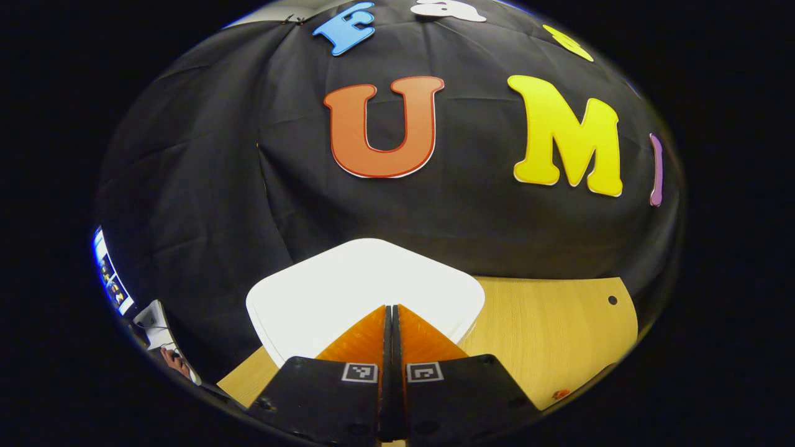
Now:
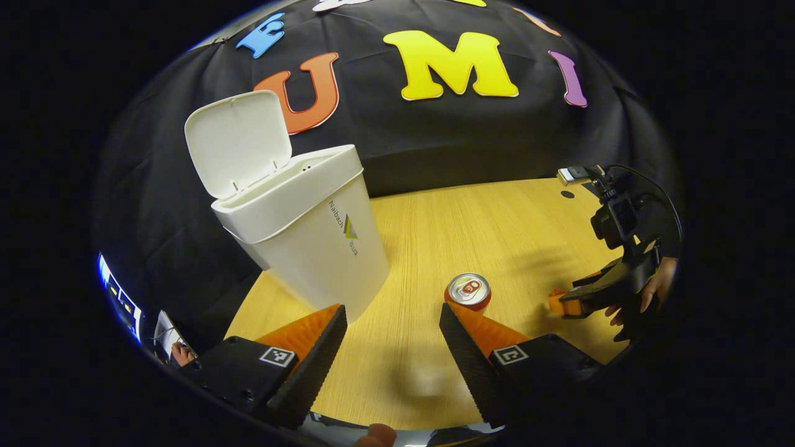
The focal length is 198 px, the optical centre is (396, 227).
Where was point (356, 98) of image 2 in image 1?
[454, 154]
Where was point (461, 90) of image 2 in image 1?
[575, 182]
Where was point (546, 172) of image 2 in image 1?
[604, 274]
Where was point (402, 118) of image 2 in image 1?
[499, 197]
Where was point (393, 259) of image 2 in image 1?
hidden
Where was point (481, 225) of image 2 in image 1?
[536, 335]
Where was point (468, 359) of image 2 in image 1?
on the gripper
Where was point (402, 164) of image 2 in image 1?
[481, 250]
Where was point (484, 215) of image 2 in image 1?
[541, 324]
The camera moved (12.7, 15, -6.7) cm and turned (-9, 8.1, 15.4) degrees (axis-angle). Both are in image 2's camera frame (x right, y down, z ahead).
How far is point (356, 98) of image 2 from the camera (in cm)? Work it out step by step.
Match in image 1: (454, 154)
Lens distortion: too large to triangulate
Depth by eye ≈ 42.0 cm
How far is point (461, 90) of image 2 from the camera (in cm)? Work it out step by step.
Match in image 1: (575, 182)
Lens distortion: too large to triangulate
Depth by eye ≈ 38.3 cm
